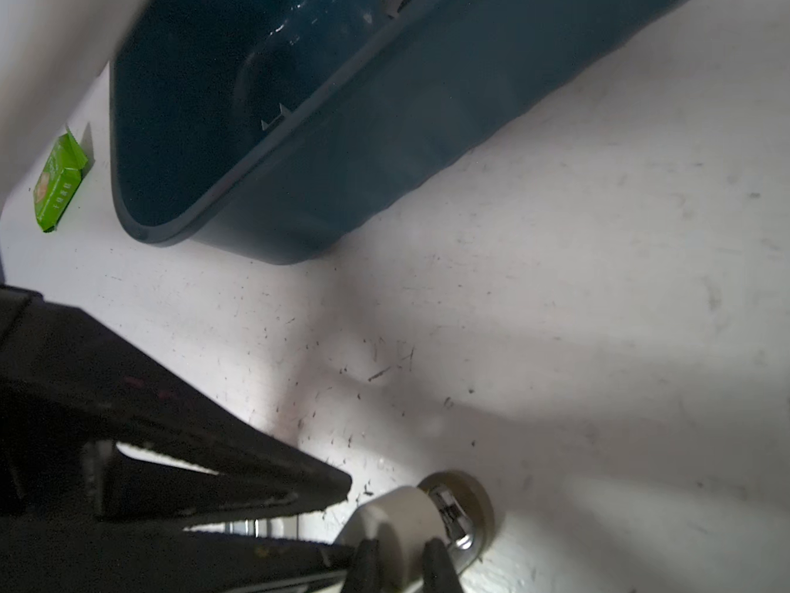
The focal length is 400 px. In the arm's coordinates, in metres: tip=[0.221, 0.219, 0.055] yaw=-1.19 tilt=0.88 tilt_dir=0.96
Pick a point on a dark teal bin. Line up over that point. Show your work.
Dark teal bin: at (280, 96)
Where the gripper would land: (397, 558)
Error right in the picture ≈ -0.094 m
Error up in the picture ≈ 0.193 m
Picture right, in the arm's axes = (cos(yaw), sin(yaw)) = (cos(-1.19), sin(-1.19)) = (0.372, -0.928)
Picture up, in the arm's axes = (-sin(yaw), cos(yaw)) = (0.928, 0.372)
Move = error right · picture right + error up · picture up = -0.094 · (0.372, -0.928) + 0.193 · (0.928, 0.372) = (0.144, 0.159) m
Goal = tip + move = (0.221, 0.219) + (0.144, 0.159) = (0.365, 0.378) m
Distance to move = √(0.144² + 0.159²) = 0.215 m
Lined up already (within 0.02 m)? 0.215 ≥ 0.02, so no
